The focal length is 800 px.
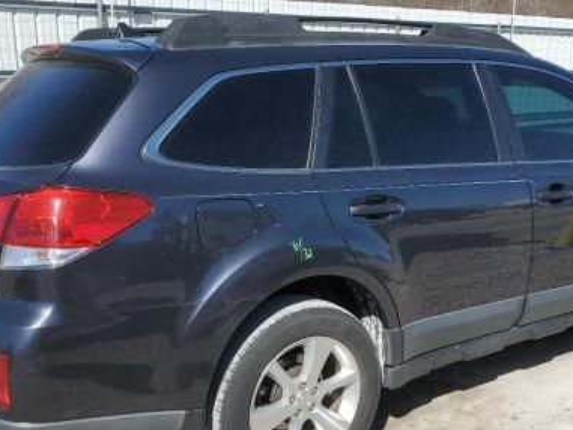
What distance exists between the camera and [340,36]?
3.44 m

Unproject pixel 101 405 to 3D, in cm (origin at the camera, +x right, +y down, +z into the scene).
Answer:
(-61, 63, 270)

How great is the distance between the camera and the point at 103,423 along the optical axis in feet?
8.94

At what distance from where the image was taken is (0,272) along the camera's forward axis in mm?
2627

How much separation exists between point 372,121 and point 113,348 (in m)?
1.41

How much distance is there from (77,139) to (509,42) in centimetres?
234

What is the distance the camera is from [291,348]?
299 cm

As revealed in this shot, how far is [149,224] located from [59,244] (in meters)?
0.29

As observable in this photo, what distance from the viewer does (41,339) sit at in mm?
2551

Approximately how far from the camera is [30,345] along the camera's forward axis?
255cm

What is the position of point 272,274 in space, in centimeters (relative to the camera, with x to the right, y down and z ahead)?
(-5, 21, 289)

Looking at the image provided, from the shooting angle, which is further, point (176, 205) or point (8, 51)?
point (8, 51)

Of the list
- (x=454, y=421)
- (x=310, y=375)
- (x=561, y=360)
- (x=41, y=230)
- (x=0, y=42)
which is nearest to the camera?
(x=41, y=230)

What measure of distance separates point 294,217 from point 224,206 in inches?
11.0

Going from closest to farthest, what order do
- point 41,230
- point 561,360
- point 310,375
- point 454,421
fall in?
point 41,230 < point 310,375 < point 454,421 < point 561,360

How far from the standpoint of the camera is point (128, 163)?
2711 millimetres

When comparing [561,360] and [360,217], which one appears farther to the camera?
[561,360]

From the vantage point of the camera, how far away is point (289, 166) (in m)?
3.05

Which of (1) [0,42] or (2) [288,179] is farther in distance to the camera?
(1) [0,42]

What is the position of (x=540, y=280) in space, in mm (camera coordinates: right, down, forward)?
(1222, 314, 3790)

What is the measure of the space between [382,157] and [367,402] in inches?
39.6

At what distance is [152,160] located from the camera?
276cm

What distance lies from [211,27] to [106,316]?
121cm
